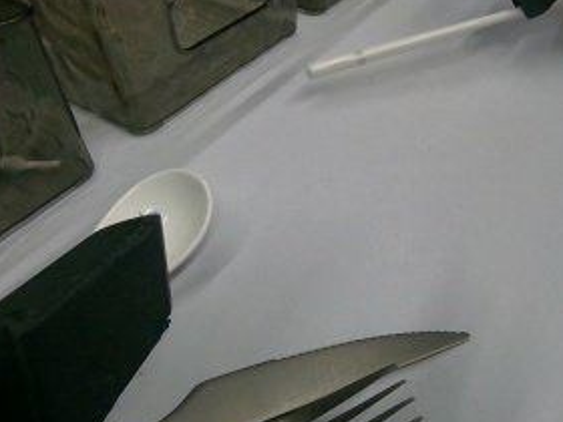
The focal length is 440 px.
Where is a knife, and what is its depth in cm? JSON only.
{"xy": [236, 400], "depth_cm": 14.2}
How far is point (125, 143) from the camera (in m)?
0.225
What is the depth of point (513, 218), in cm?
20.8
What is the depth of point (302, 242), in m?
0.190
